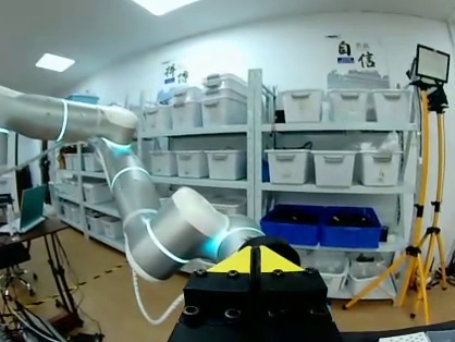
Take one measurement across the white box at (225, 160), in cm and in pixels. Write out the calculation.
True size ≈ 22.0 cm
Opposite edges: (225, 150), (225, 179)
Size in pixels = 179 − 150 = 29 px
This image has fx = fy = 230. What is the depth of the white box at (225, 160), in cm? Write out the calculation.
Distance from the camera = focal length × true size ÷ size in pixels = 230 × 22.0 ÷ 29 = 174.5 cm
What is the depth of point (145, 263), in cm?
31.5
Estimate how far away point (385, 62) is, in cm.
176.6
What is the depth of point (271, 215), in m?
1.789
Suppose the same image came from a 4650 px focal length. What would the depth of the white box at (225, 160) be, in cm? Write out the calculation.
Distance from the camera = focal length × true size ÷ size in pixels = 4650 × 22.0 ÷ 29 = 3527.6 cm
